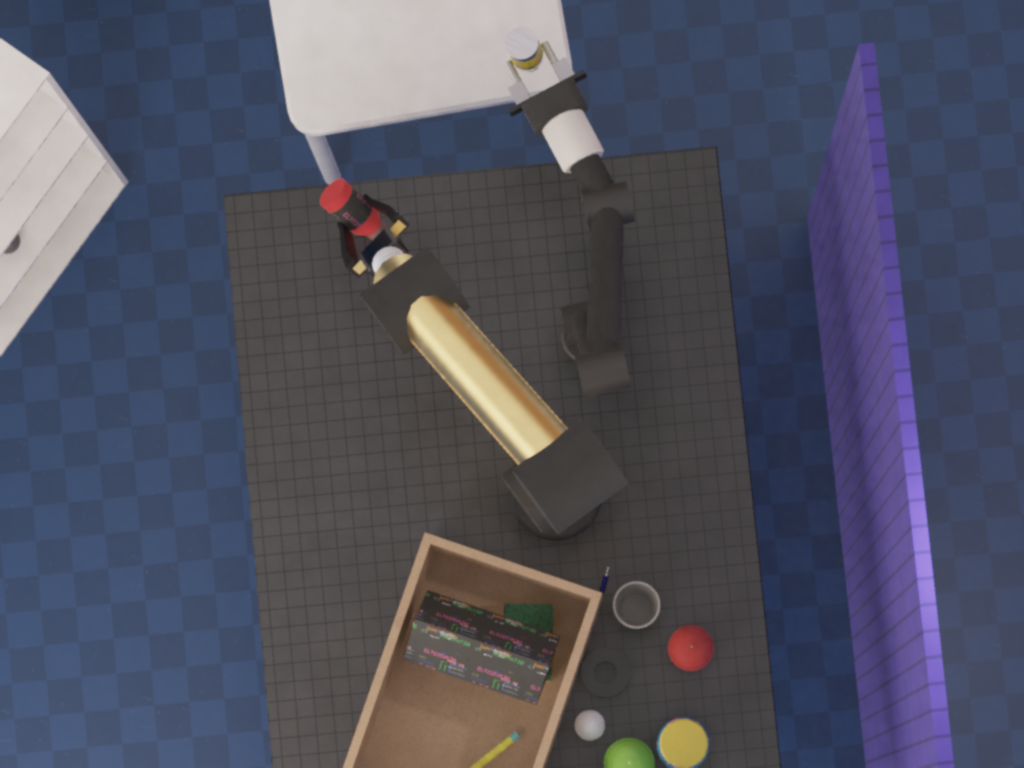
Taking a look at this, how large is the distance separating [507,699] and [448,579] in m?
0.189

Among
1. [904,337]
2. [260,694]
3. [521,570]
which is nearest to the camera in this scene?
[904,337]

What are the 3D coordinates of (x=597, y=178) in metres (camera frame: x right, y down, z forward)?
(0.116, -0.279, 4.950)

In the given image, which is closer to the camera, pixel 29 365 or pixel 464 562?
pixel 464 562

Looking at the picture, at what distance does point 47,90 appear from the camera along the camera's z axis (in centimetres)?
534.9

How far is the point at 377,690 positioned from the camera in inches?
198.37

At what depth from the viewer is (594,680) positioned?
5133 mm

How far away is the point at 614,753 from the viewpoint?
16.665 ft

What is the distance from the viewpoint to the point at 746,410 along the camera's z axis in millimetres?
5955

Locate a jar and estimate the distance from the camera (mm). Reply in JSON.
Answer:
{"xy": [683, 743], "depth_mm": 5011}

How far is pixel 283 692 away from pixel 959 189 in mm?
1543

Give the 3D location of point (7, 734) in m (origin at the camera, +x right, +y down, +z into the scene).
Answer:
(-0.819, 0.569, 5.922)

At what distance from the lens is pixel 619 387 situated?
479.1 centimetres

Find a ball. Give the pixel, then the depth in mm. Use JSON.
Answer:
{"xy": [589, 725], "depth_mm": 5101}

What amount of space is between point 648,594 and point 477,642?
0.875ft

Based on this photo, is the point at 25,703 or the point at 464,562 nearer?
the point at 464,562

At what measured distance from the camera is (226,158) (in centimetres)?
603.4

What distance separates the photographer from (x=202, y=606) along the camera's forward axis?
594.0 centimetres

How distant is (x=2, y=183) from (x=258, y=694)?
1018 mm
